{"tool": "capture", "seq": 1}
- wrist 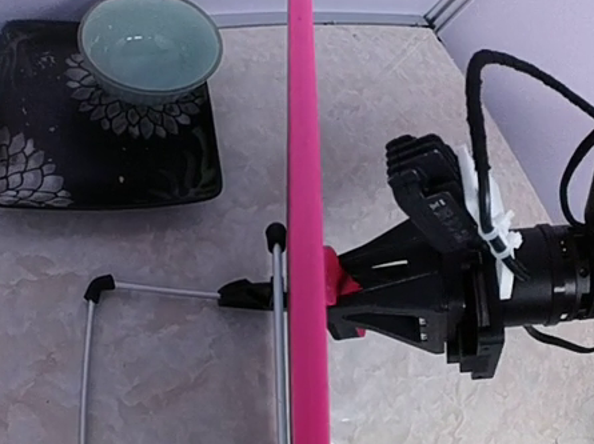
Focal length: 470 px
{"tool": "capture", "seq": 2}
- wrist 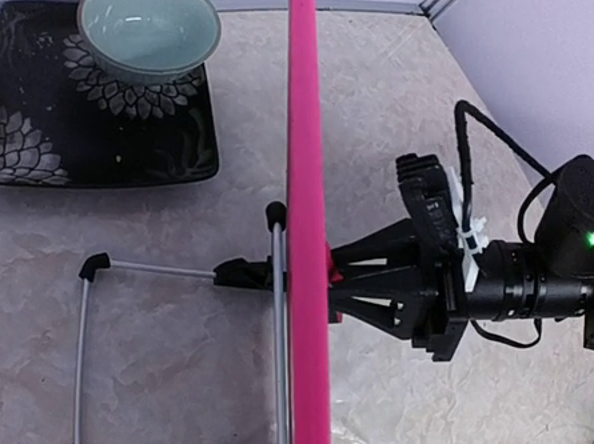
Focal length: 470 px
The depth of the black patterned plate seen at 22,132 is 0.320 m.
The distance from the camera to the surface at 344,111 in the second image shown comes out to 0.520 m.
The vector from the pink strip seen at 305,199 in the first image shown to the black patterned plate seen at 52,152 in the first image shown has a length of 0.318 m.
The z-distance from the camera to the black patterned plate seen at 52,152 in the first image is 0.337 m.
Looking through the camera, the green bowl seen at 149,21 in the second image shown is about 0.379 m away.
